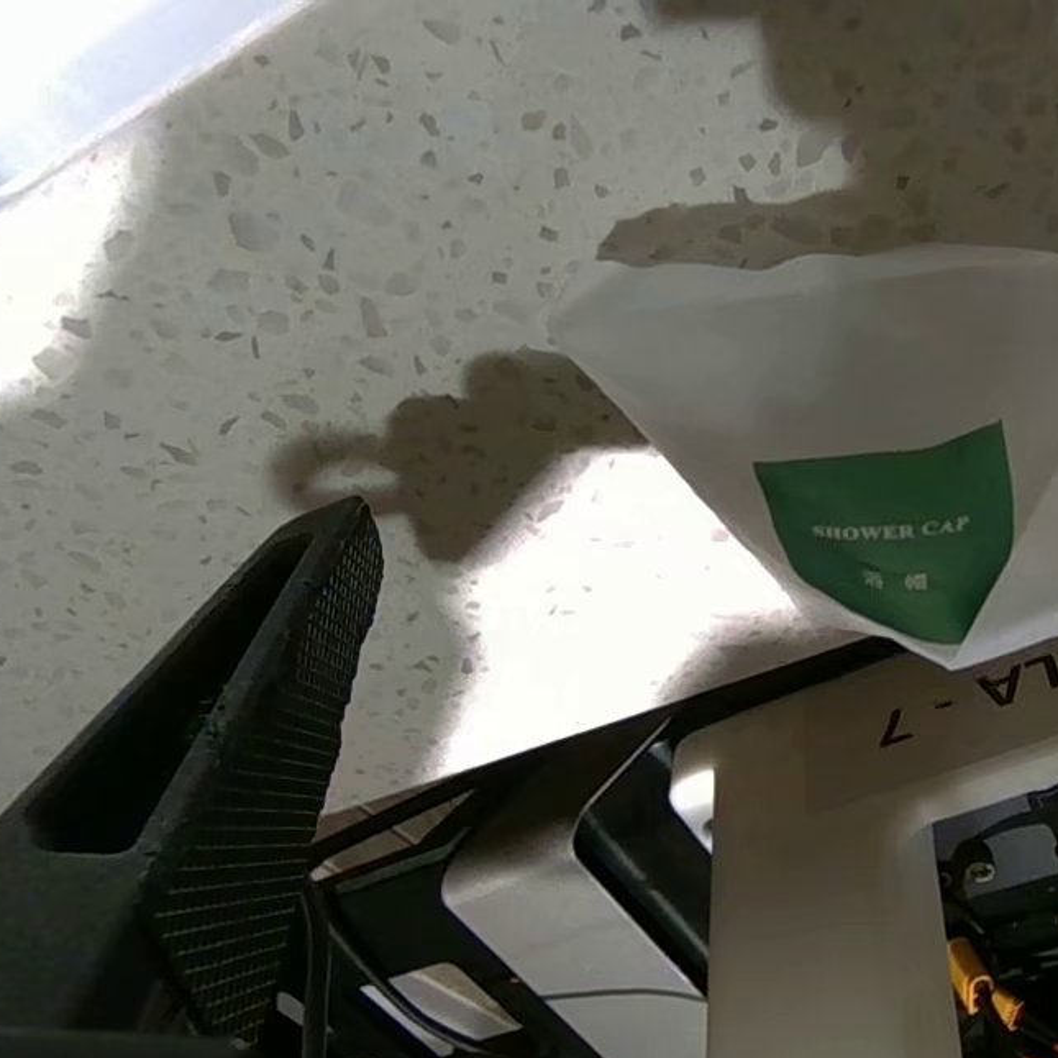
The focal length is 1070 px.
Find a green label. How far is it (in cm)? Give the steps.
Pixel: (891, 519)
Edges: (790, 564), (1012, 526)
Size in the image = sqrt((1012 - 790)**2 + (564 - 526)**2) = 225 px
Actual size ~ 2.7 cm
Distance from the camera = focal length * actual size / size in the image = 1070 * 2.7 / 225 = 12.8 cm
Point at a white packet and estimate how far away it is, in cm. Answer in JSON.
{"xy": [861, 396], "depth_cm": 11.6}
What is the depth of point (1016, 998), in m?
0.36
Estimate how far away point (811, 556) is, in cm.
13.1
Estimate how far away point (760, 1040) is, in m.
0.23
